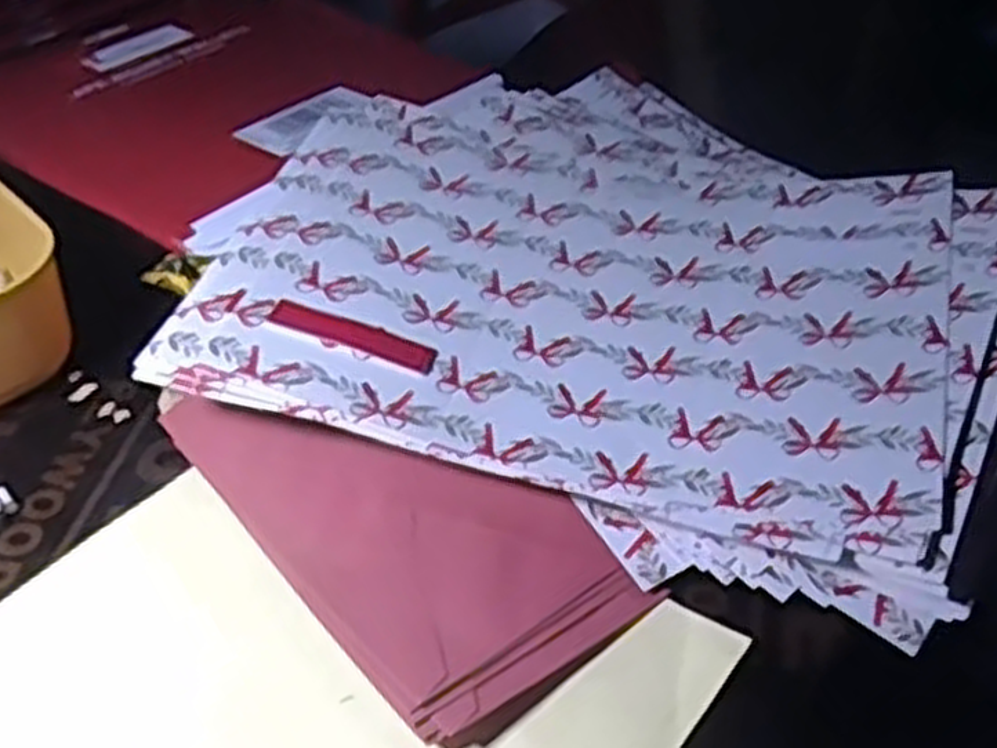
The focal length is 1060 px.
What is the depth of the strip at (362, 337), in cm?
38.8
